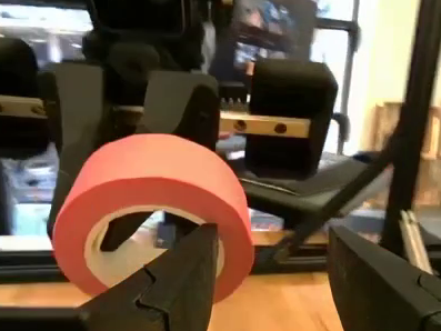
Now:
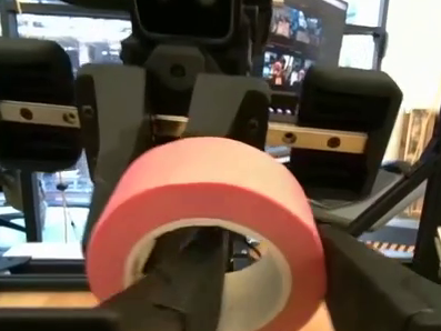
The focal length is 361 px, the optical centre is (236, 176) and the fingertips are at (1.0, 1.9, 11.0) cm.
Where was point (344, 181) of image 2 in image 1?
[292, 163]
